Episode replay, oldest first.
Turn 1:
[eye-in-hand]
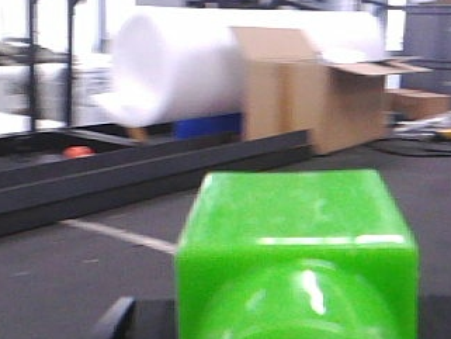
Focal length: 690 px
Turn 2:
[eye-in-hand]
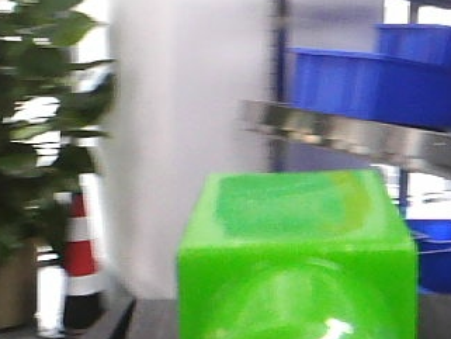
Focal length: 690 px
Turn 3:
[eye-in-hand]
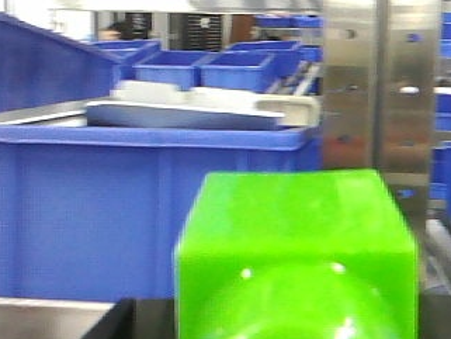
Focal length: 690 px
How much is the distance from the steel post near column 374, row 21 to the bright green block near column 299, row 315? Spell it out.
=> Five hundred seventy-five millimetres
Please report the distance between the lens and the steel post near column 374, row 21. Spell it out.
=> Six hundred twenty millimetres
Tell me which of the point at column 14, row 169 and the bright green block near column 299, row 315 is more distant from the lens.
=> The point at column 14, row 169
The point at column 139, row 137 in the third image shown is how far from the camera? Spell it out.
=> Five hundred fifty-three millimetres
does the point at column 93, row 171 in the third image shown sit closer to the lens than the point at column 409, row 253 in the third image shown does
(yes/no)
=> No
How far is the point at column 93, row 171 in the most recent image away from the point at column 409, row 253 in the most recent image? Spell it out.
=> Five hundred two millimetres
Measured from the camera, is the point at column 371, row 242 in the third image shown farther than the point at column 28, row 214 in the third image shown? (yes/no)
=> No
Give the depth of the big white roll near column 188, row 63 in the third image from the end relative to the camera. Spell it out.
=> One thousand nine hundred eighty-five millimetres
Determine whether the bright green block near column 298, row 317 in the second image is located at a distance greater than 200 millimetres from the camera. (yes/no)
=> No
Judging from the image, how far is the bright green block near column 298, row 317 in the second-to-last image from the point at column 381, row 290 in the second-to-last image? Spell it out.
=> Fourteen millimetres
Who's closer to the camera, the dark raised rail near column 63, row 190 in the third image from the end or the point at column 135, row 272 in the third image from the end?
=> The point at column 135, row 272 in the third image from the end
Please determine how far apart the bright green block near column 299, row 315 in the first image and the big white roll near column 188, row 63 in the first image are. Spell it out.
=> One thousand nine hundred twenty-six millimetres
